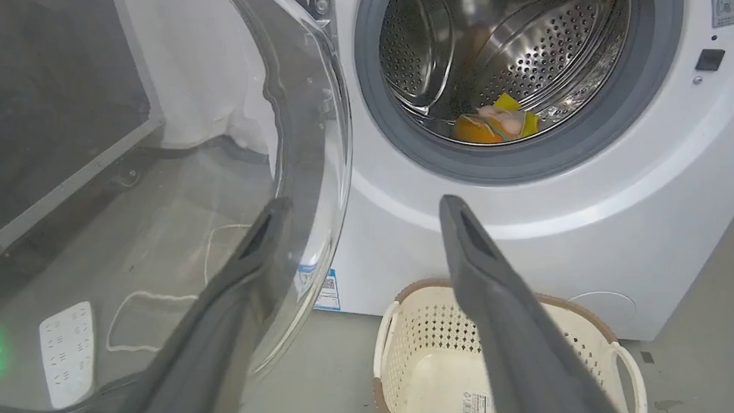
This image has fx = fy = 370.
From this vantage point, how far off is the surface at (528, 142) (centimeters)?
50.0 cm

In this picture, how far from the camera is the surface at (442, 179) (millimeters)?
497 mm

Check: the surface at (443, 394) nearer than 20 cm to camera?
no

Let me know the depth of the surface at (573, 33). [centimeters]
65.3 cm

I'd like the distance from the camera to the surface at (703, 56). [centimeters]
35.2 cm

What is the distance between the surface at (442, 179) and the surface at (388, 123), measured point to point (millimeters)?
107 mm

